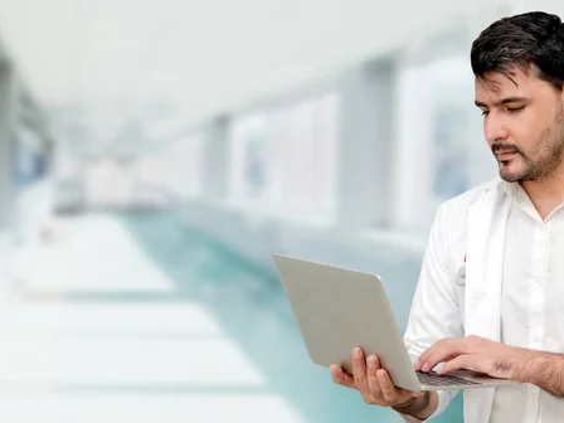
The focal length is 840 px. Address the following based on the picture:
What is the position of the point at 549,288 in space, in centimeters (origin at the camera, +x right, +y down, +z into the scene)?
(53, 15, 167)

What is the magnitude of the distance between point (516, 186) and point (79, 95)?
14.1 m

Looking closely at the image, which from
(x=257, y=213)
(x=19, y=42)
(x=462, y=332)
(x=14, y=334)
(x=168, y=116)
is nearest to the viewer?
(x=462, y=332)

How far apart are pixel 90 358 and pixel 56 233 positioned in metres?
9.75

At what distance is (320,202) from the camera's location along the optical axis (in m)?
11.9

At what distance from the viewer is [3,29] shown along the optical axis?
27.4ft

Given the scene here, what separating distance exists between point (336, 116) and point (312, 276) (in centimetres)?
960

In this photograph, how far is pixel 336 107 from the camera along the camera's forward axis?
36.9 feet

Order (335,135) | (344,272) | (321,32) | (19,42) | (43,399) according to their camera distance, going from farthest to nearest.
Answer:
1. (335,135)
2. (19,42)
3. (321,32)
4. (43,399)
5. (344,272)

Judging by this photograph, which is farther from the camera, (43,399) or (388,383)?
(43,399)

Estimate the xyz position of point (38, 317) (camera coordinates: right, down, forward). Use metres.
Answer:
(-2.04, 0.89, 7.03)

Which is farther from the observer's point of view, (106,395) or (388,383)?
(106,395)

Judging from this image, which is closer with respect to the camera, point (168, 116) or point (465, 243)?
point (465, 243)

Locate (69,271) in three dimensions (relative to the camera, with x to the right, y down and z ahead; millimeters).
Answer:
(-2616, 737, 10375)

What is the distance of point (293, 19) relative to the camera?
23.8 ft

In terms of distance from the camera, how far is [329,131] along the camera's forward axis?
11600mm

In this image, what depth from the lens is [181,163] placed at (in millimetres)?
28955

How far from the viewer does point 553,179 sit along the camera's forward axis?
1.69 meters

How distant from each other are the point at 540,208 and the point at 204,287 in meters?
7.70

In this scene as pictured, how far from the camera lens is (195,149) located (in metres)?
25.3

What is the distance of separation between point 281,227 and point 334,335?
989cm

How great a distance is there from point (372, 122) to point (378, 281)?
734 cm

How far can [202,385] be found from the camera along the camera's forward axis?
484 cm
